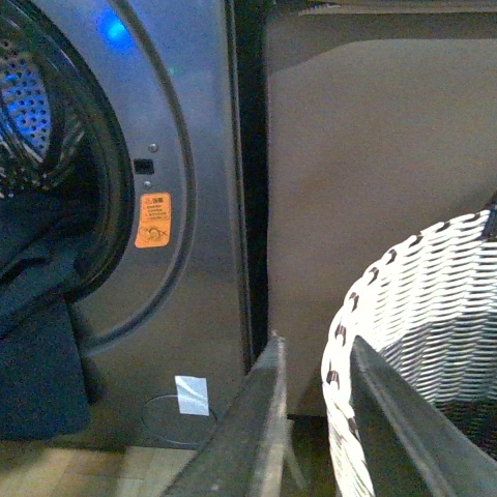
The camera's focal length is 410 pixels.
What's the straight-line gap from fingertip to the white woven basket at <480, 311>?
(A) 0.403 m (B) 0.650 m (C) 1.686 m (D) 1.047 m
A

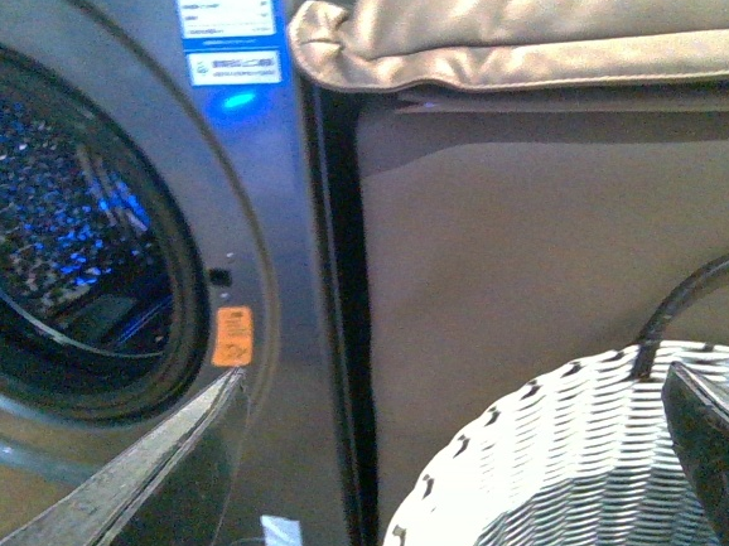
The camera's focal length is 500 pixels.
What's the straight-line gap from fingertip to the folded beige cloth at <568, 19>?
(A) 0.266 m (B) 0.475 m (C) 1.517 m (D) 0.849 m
A

